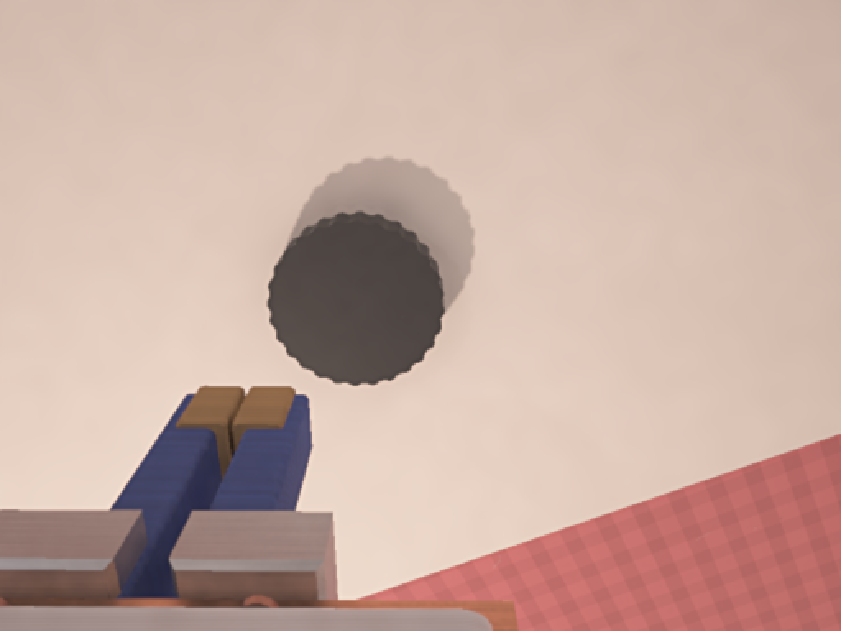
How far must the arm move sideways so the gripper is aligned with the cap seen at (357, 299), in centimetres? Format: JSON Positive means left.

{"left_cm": -1.8}

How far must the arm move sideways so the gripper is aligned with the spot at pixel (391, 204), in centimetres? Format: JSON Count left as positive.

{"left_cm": -2.9}

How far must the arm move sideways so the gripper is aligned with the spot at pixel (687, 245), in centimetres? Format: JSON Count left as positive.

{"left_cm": -12.1}

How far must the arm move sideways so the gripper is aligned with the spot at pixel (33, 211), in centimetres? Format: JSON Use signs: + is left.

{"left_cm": 8.0}

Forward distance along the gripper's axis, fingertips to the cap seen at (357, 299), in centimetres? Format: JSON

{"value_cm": 5.9}

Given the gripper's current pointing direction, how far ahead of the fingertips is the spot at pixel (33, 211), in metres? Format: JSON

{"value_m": 0.070}

